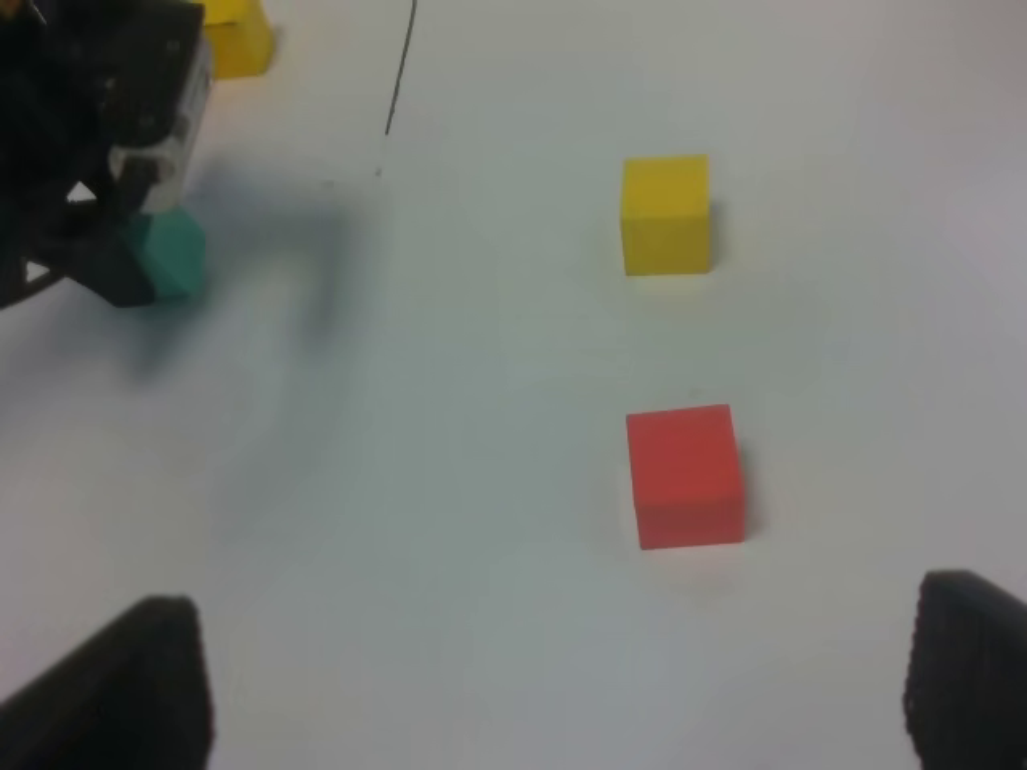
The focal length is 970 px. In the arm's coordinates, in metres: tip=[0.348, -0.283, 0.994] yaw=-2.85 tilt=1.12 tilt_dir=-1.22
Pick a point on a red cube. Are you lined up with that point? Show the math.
Red cube: at (687, 475)
Where the gripper would land if lowered vertically: below the image
Offset right in the image ~ 0.046 m
Offset up in the image ~ 0.156 m
Image right, in the arm's axes = (cos(yaw), sin(yaw)) = (cos(-2.85), sin(-2.85)) = (-0.958, -0.287)
Image up, in the arm's axes = (-sin(yaw), cos(yaw)) = (0.287, -0.958)
Move = offset right * image right + offset up * image up = 0.046 * (-0.958, -0.287) + 0.156 * (0.287, -0.958) = (0.001, -0.163) m
New position = tip + move = (0.348, -0.283) + (0.001, -0.163) = (0.349, -0.446) m
Length of the move = sqrt(0.001**2 + (-0.163)**2) = 0.163 m
Lined up (within 0.02 m)? 0.163 >= 0.02, so no
